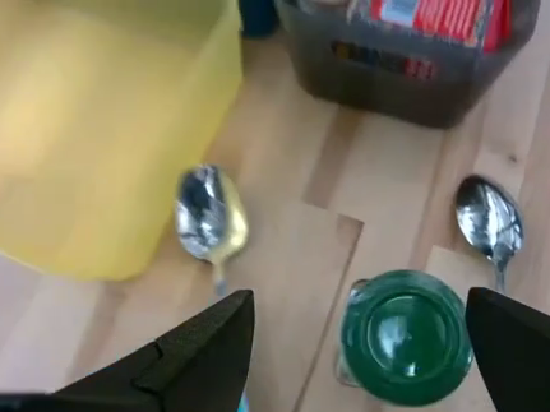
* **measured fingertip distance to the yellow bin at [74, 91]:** 28.2 centimetres
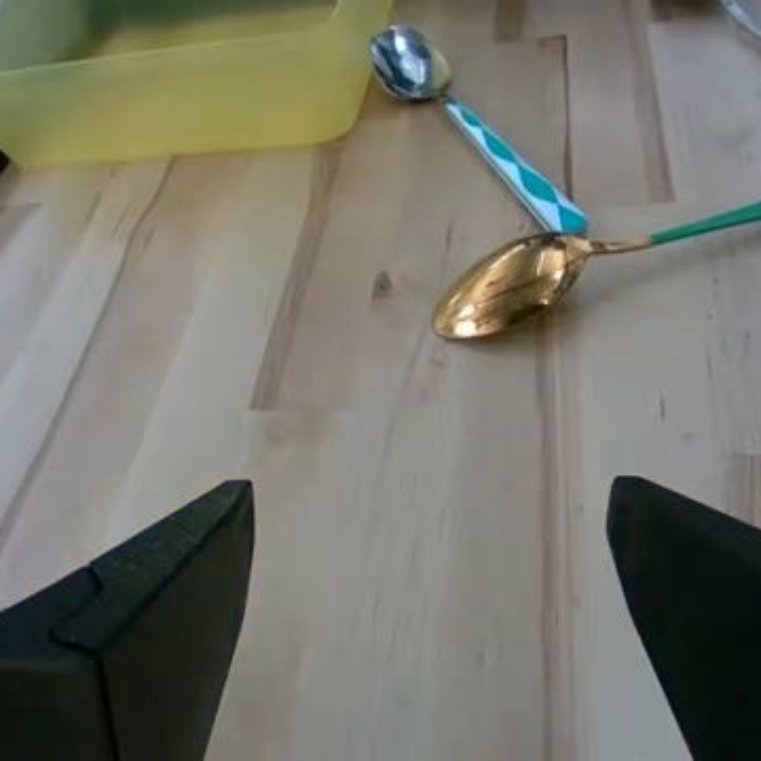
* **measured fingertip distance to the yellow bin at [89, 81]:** 36.1 centimetres
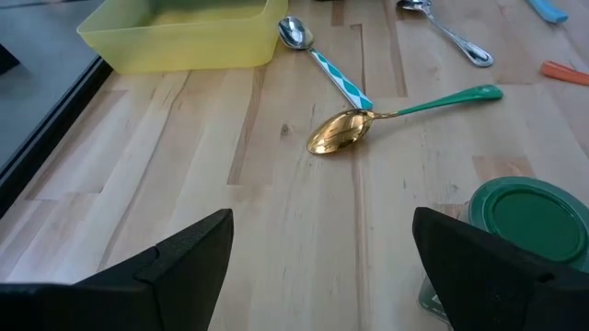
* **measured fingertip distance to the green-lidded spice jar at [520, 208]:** 7.9 centimetres
